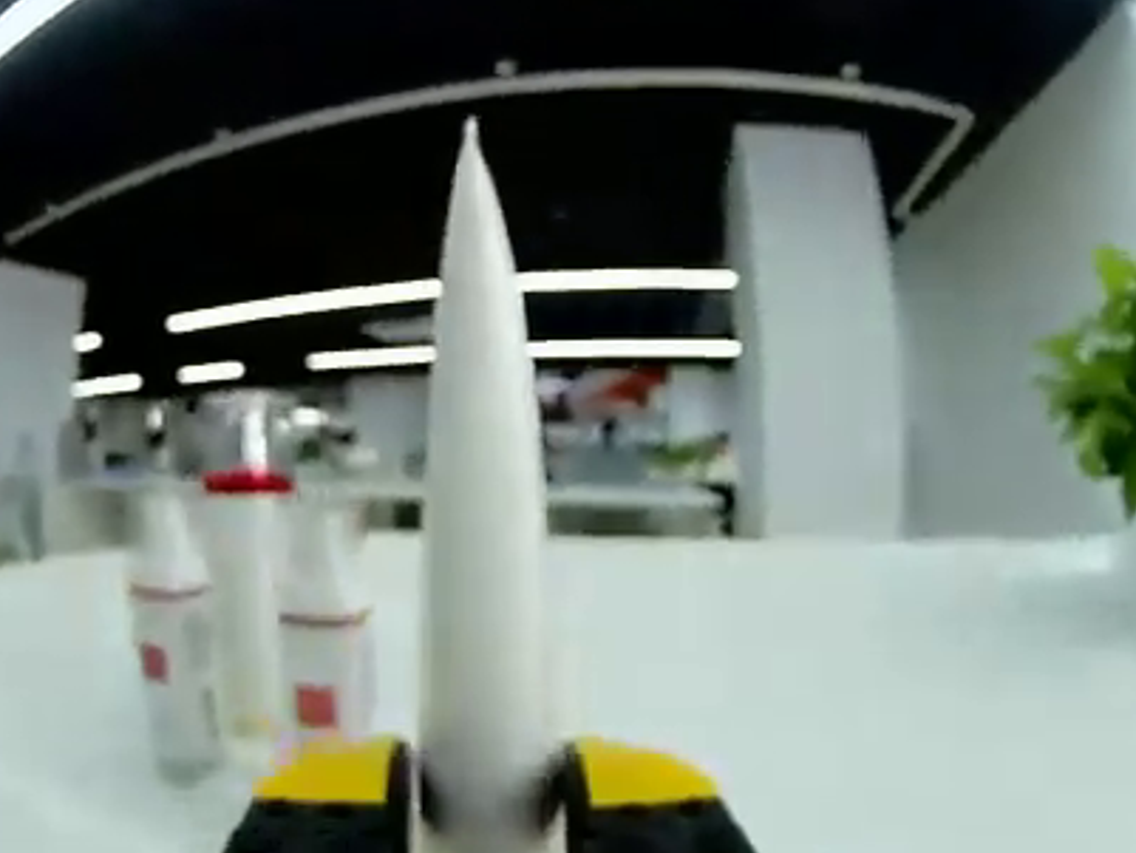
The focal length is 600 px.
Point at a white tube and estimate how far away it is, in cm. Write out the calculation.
Location: (477, 511)
Opposite edges: (423, 571), (545, 571)
Size in the image = 545 - 423 = 122 px
True size ≈ 1.9 cm
Depth = focal length · true size / size in the image = 600 · 1.9 / 122 = 9.3 cm
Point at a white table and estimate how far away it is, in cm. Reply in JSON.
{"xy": [956, 738], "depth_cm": 21.5}
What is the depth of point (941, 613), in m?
0.432
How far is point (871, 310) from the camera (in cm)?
232.7
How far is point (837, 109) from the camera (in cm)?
229.6
